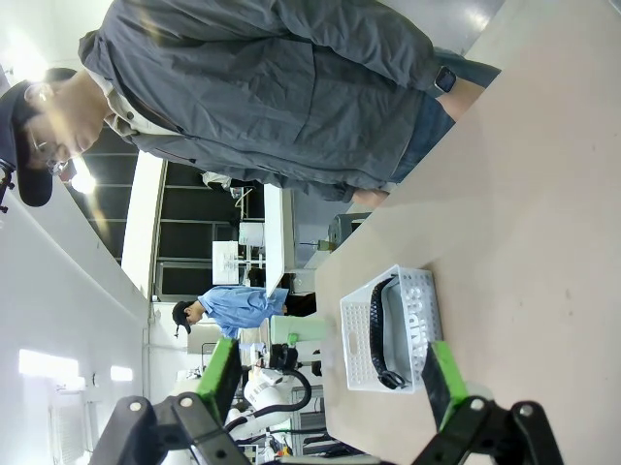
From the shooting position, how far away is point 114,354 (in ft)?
11.527

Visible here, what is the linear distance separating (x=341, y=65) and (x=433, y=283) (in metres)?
0.407

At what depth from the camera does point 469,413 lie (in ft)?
0.292

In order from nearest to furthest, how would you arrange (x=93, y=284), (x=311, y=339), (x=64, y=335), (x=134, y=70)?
(x=134, y=70)
(x=311, y=339)
(x=64, y=335)
(x=93, y=284)

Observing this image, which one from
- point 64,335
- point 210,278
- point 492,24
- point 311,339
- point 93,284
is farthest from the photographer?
point 210,278

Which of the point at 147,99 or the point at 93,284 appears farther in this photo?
the point at 93,284

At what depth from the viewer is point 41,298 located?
2.050m

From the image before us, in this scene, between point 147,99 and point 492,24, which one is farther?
point 492,24

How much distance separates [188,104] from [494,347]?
0.606 metres

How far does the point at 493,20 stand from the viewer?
1.278 meters

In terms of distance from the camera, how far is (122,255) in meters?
4.773

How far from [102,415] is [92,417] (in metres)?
0.262

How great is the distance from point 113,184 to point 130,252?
43.68 inches

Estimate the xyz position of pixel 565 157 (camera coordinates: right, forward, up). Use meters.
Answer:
(0.286, 0.316, 0.093)

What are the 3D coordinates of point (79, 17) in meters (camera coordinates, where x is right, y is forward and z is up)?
(-2.617, 2.765, 2.503)

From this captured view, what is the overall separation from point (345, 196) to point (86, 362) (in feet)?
10.334

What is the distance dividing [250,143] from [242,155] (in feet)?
0.207

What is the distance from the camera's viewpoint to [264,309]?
7.203ft

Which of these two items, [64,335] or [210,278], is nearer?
[64,335]

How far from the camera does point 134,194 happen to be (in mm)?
5072

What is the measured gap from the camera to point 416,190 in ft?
2.070

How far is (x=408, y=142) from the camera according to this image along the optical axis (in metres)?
0.659

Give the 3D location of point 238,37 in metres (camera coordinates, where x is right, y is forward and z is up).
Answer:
(-0.115, 0.483, 0.318)
